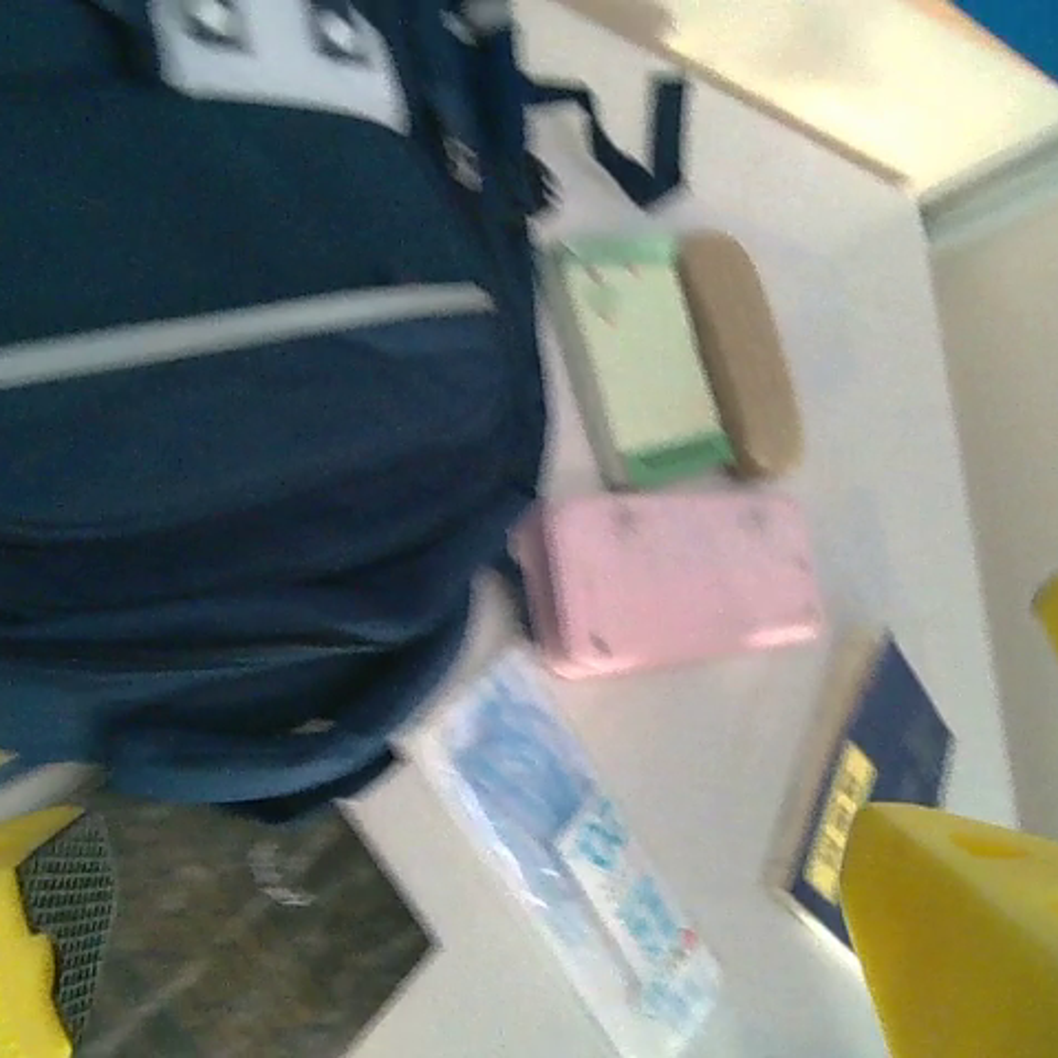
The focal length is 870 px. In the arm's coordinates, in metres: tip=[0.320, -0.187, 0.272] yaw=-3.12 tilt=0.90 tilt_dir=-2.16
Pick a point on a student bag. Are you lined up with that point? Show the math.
Student bag: at (155, 375)
Where the gripper would land if lowered straight down: (49, 784)
Offset right in the image: about 0.009 m
Offset up in the image: about 0.129 m
Image right, in the arm's axes = (cos(yaw), sin(yaw)) = (cos(-3.12), sin(-3.12)) = (-1.000, -0.022)
Image up, in the arm's axes = (-sin(yaw), cos(yaw)) = (0.022, -1.000)
Move = offset right * image right + offset up * image up = 0.009 * (-1.000, -0.022) + 0.129 * (0.022, -1.000) = (-0.006, -0.129) m
Goal = tip + move = (0.320, -0.187) + (-0.006, -0.129) = (0.314, -0.316) m
Distance to move = sqrt((-0.006)^2 + (-0.129)^2) = 0.129 m
Lined up (within 0.02 m)? 0.129 >= 0.02, so no
